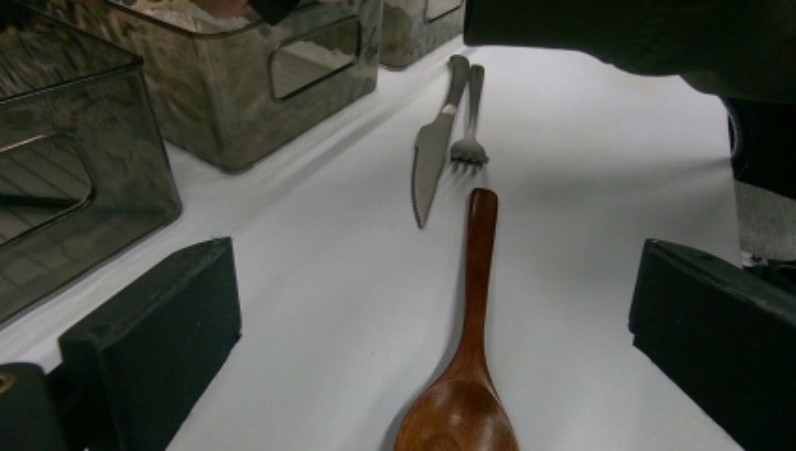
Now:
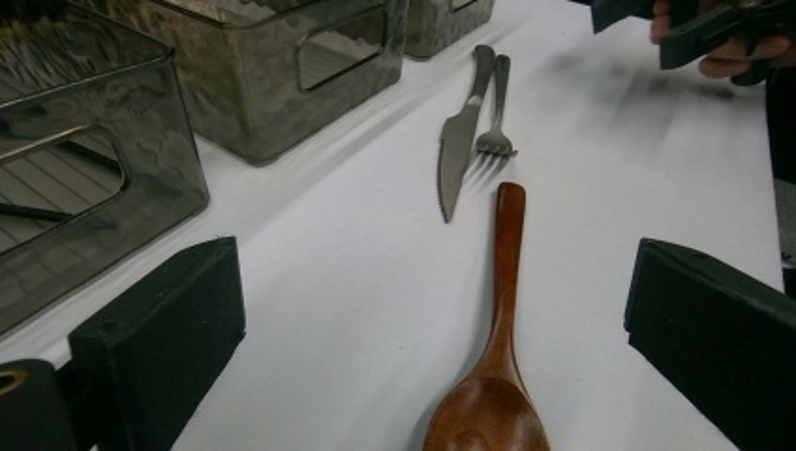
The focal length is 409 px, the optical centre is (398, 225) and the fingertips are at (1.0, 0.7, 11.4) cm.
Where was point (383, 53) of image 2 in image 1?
[358, 63]
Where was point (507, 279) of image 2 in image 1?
[479, 282]
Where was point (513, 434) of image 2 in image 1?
[483, 435]
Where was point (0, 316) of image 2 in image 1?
out of view
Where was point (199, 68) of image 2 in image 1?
[171, 78]
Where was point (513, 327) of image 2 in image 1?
[484, 330]
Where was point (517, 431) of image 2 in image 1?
[487, 432]
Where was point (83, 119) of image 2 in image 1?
[47, 127]
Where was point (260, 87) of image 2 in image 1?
[232, 96]
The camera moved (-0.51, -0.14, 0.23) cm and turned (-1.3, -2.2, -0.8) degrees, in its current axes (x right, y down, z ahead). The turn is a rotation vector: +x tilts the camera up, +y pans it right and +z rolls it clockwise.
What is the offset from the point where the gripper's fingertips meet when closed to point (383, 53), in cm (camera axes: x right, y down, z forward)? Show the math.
Match in image 1: (358, 63)
Lens distortion: small
Without the rotation = (358, 63) rotated by (1.3, 2.2, 0.8) degrees = (376, 52)
Shift in x = 376 - 383 = -7 px, too small to triangulate
Estimated depth ≈ 27.7 cm
Right of the camera = (x - centre x) · depth / focal length = (383 - 398) · 27.7 / 409 = -1.0 cm
Down from the camera = (y - centre y) · depth / focal length = (53 - 225) · 27.7 / 409 = -11.6 cm
Offset = (right, down, depth) - fingertips = (-1.0, -11.6, 27.7) - (1.0, 0.7, 11.4) = (-2.0, -12.3, 16.3) cm
Between the fingers? no
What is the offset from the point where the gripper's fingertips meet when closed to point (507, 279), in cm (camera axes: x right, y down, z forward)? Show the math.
Match in image 1: (479, 282)
Lens distortion: small
Without the rotation = (479, 282) rotated by (1.3, 2.2, 0.8) degrees = (494, 274)
Shift in x = 494 - 507 = -13 px
Pixels from centre = 494 - 398 = 96 px
Depth = (focal length · move right - pixels from centre · move ahead) / shift = (409 · (-0.51) - 96 · 0.23) / (-13) = (-208.59 - 22.08) / (-13) = -230.67 / (-13) = 17.7 cm
Right of the camera = (x - centre x) · depth / focal length = (507 - 398) · 17.7 / 409 = 4.7 cm
Down from the camera = (y - centre y) · depth / focal length = (279 - 225) · 17.7 / 409 = 2.3 cm
Offset = (right, down, depth) - fingertips = (4.7, 2.3, 17.7) - (1.0, 0.7, 11.4) = (3.7, 1.6, 6.3) cm
Between the fingers? no
